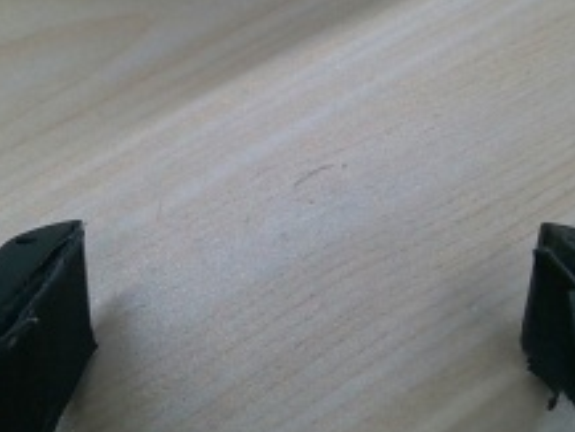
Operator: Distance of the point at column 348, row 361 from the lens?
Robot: That's 101 mm.
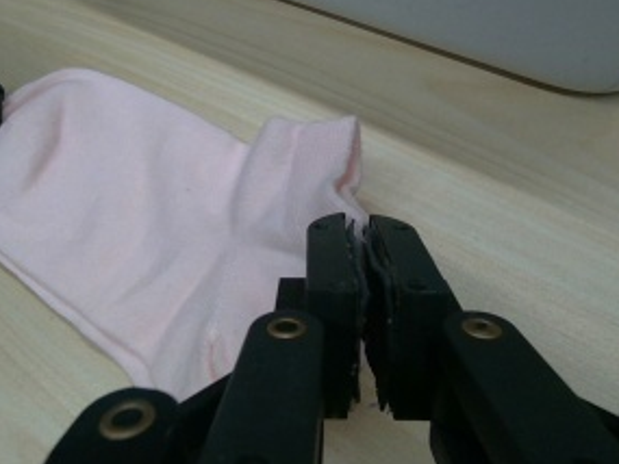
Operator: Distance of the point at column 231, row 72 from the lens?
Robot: That's 199 mm.
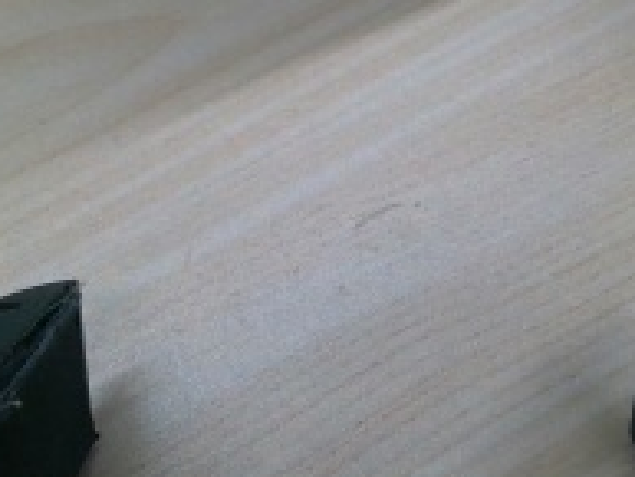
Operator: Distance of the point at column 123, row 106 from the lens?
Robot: That's 133 mm.
